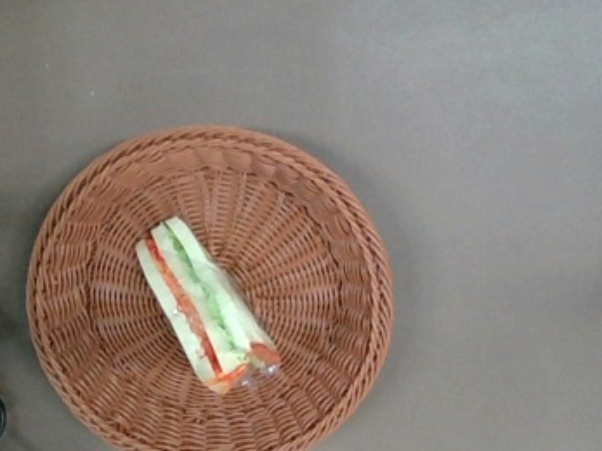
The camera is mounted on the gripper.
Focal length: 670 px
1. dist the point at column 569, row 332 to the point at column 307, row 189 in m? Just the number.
0.273
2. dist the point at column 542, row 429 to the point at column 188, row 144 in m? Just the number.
0.414
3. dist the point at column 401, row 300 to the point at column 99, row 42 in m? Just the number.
0.334
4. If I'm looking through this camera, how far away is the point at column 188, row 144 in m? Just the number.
0.511
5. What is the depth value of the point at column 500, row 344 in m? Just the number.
0.611
